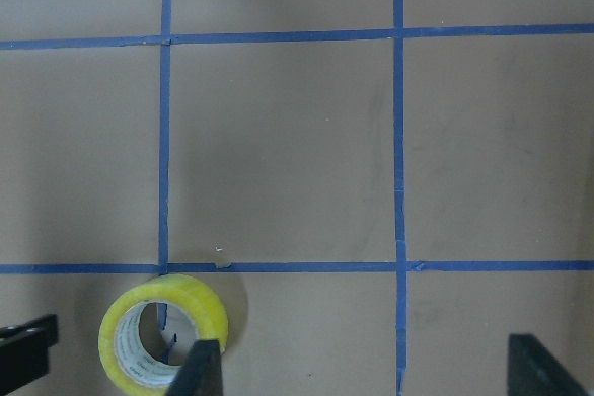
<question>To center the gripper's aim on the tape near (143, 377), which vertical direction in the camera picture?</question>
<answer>Down.</answer>
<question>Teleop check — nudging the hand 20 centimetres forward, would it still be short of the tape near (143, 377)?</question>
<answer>Yep.</answer>
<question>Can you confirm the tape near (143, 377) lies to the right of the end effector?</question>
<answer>Nope.</answer>
